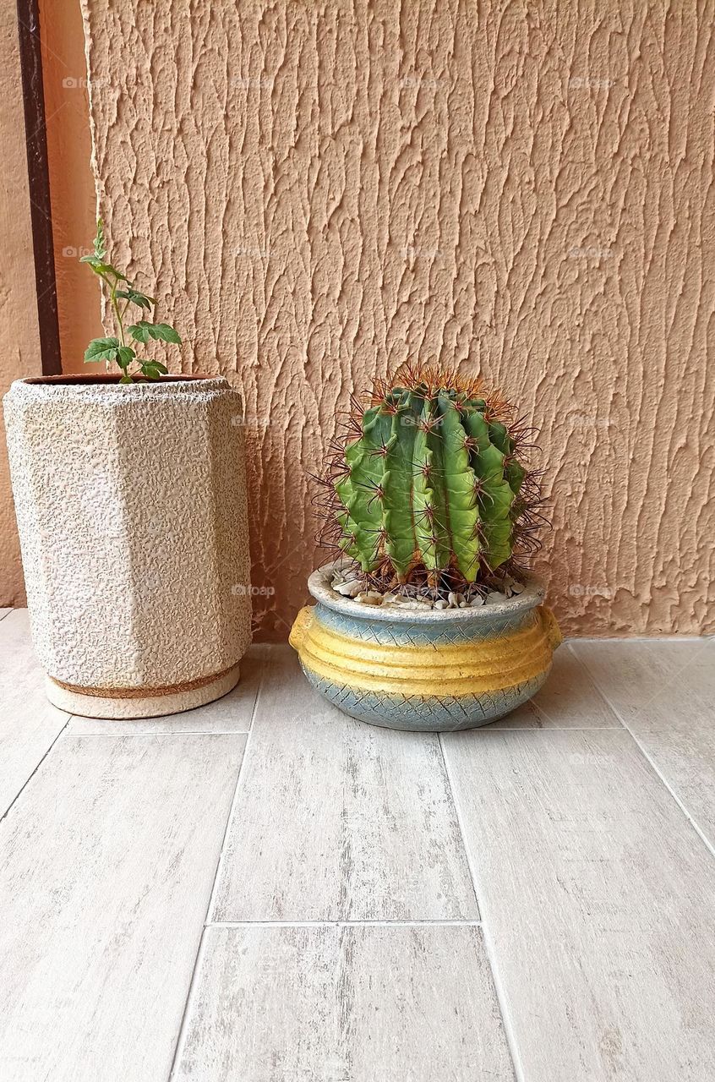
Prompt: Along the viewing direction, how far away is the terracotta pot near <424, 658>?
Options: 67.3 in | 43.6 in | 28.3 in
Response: 43.6 in

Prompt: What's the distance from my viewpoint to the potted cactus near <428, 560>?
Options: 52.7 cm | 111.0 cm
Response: 111.0 cm

